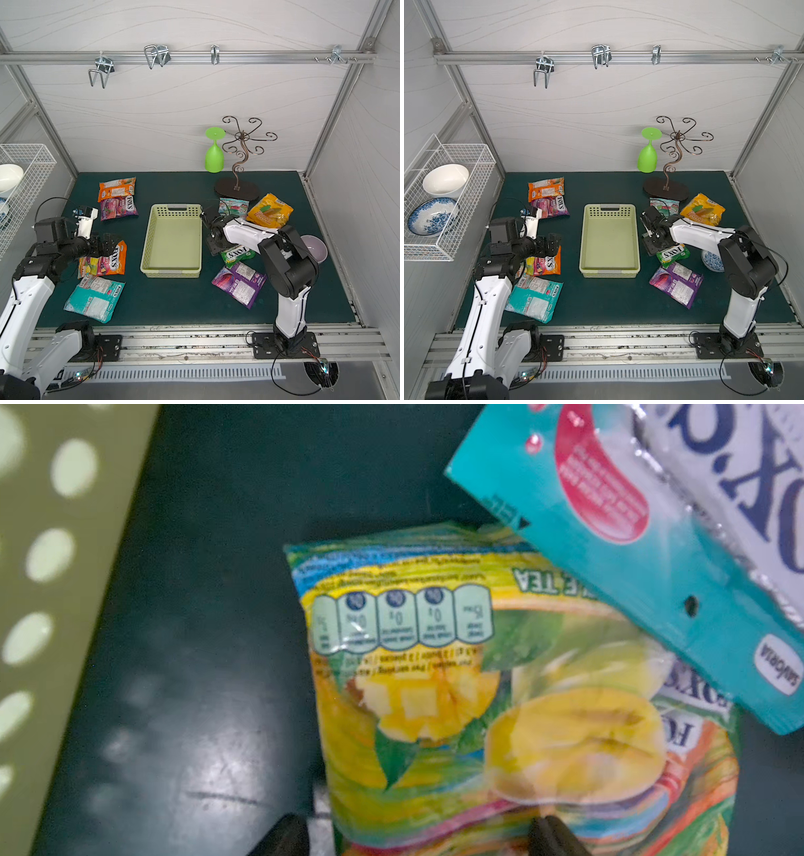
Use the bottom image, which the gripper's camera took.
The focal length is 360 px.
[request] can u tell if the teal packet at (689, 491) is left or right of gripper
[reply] right
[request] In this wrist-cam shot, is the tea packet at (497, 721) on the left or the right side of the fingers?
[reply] right
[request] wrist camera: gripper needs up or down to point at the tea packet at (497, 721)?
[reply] up
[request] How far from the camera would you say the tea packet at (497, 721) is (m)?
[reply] 0.085 m
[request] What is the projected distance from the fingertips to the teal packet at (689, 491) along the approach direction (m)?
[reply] 0.023 m
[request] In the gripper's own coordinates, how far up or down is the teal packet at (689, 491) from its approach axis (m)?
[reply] 0.079 m up
